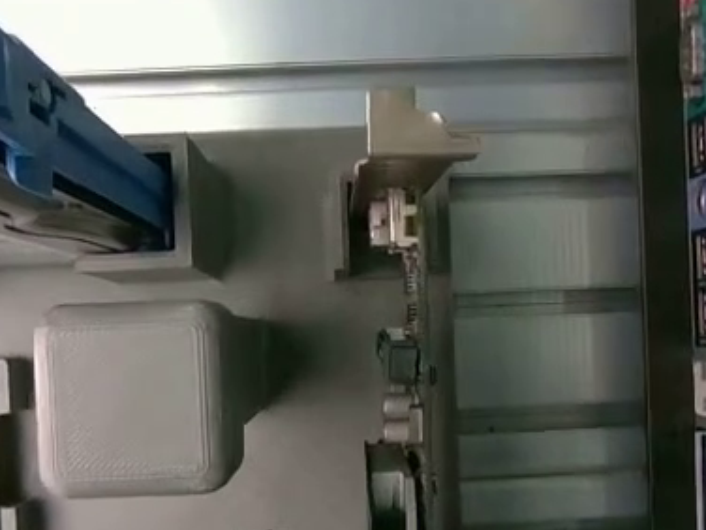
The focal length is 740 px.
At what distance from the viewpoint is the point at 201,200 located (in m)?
0.224

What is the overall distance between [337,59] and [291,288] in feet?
0.261

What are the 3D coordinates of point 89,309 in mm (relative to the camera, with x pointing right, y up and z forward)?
(-39, -7, 109)

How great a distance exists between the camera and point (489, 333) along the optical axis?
25.2 cm

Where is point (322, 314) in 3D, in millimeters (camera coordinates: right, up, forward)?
(-10, -17, 248)

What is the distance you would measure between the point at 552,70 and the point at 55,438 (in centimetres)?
20.9

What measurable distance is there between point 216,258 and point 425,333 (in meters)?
0.088

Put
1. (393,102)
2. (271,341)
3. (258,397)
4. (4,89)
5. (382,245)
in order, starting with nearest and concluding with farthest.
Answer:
(4,89), (393,102), (382,245), (258,397), (271,341)

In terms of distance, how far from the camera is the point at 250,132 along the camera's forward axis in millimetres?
256

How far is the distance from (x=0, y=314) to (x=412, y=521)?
0.160 meters

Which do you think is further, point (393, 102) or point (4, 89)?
point (393, 102)

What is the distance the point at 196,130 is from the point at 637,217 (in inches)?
6.03

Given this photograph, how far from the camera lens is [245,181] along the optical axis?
9.96 inches

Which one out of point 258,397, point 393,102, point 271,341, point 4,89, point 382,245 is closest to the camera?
point 4,89

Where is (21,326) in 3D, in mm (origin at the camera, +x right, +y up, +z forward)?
(-111, -21, 247)

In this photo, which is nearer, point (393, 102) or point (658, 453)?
point (393, 102)

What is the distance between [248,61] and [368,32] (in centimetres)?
4.2

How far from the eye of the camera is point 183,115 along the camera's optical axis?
0.259 meters

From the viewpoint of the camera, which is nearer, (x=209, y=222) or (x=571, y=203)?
(x=209, y=222)

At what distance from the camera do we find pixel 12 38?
0.115m

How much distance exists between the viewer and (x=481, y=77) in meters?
0.258

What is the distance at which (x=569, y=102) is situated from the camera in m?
0.257

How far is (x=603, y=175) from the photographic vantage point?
25.5 centimetres
